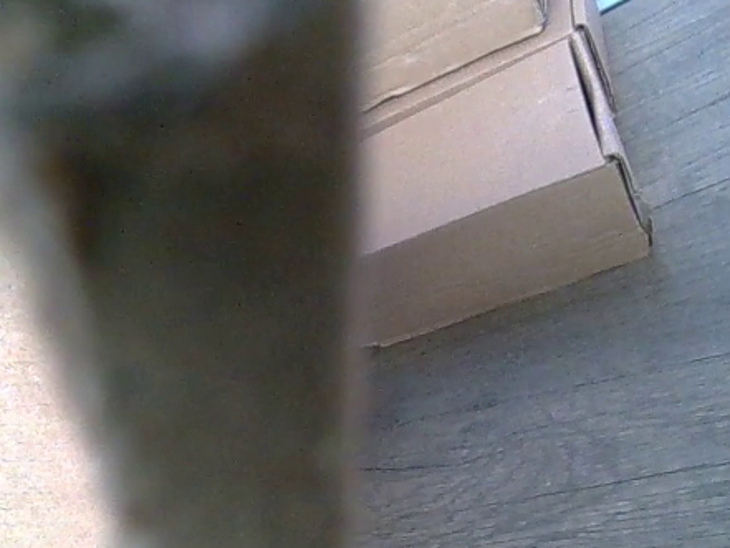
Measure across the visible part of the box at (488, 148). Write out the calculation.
True span ≈ 11.1 cm
Endpoints: (359, 180), (611, 118)
Span in pixels = √((611 − 359)² + (180 − 118)²) = 260 px
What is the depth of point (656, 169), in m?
0.278
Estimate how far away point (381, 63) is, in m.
0.330
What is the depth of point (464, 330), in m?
0.289
